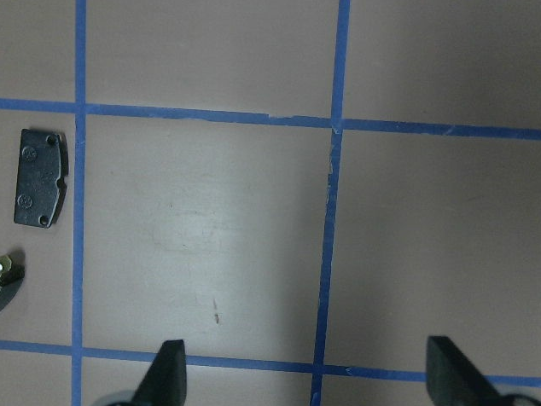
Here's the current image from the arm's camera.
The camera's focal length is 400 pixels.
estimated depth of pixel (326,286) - 38.1 cm
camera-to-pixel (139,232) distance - 38.1 cm
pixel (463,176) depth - 36.7 cm
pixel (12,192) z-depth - 38.0 cm
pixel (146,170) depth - 37.4 cm
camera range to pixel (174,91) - 36.6 cm
